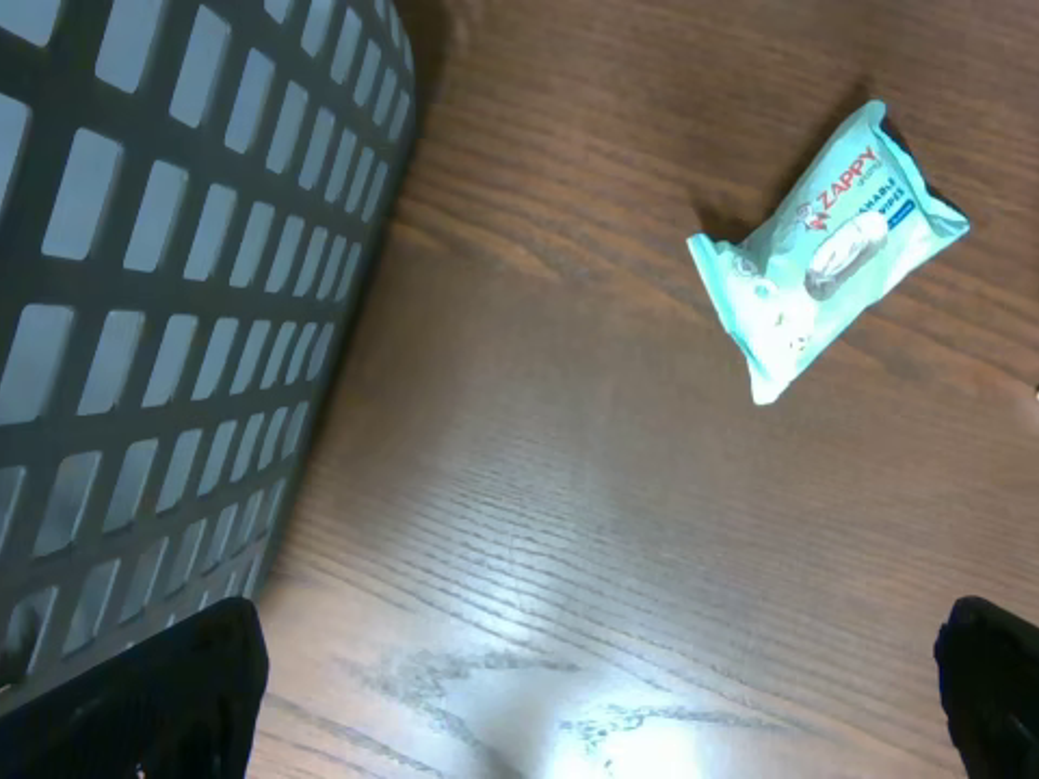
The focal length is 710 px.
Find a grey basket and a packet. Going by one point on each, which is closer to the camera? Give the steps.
Grey basket: at (152, 143), depth ≈ 15.7 cm
Packet: at (860, 226), depth ≈ 29.7 cm
Compare the depths: 15.7 < 29.7
Closer to the camera: grey basket
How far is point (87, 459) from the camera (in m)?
0.174
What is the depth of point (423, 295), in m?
0.352
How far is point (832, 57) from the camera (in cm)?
33.3
